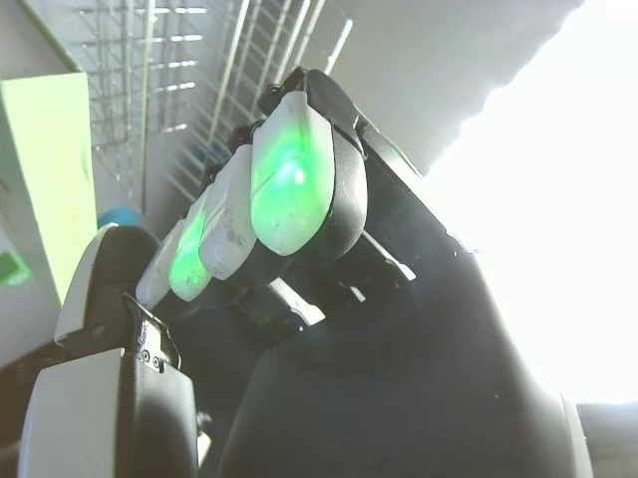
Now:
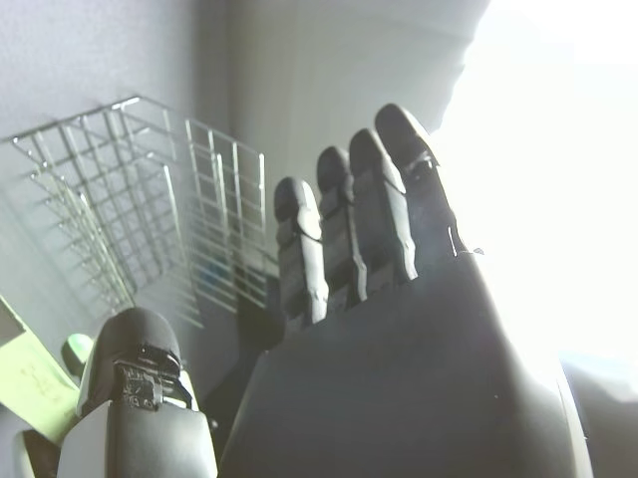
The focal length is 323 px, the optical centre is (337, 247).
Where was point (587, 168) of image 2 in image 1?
[615, 182]
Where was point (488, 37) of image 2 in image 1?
[586, 17]
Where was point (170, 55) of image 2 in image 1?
out of view
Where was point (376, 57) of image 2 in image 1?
out of view
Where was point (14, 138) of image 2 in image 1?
out of view
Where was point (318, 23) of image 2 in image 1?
out of view
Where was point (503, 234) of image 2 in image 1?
[512, 223]
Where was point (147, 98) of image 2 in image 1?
out of view
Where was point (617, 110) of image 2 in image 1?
out of view
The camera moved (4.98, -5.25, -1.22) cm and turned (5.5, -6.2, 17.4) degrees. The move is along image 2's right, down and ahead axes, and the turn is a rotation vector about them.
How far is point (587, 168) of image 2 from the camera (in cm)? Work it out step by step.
Match in image 1: (615, 182)
Lens distortion: small
Without the rotation = (615, 182) rotated by (-5.5, 6.2, -17.4) degrees = (641, 117)
Parallax in x = 641 - 587 = 54 px
Pixels from centre = 641 - 337 = 304 px
Depth = (focal length * move right - pixels from centre * move ahead) / parallax = (323 * 4.98 - 304 * (-1.22)) / 54 = (1608.54 - (-370.88)) / 54 = 1979.42 / 54 = 36.7 cm
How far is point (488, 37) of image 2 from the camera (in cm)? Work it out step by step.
Match in image 1: (586, 17)
Lens distortion: too large to triangulate
Depth by eye ~ 31.1 cm
